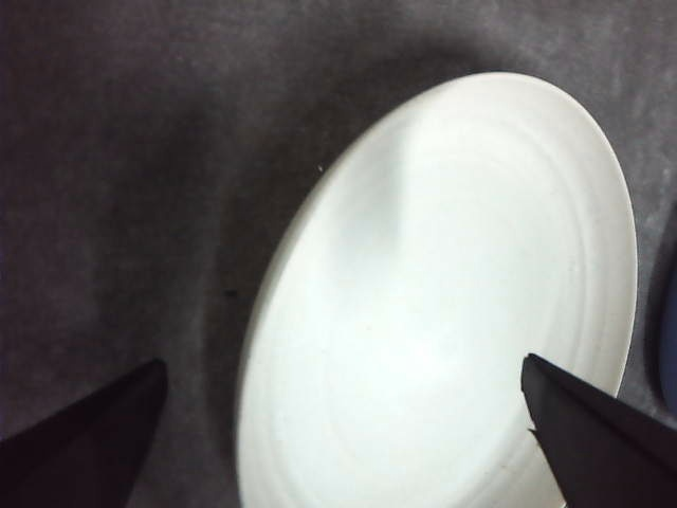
How far are the tips of the gripper jaws from the white plate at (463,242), in cm? 8.6 cm.
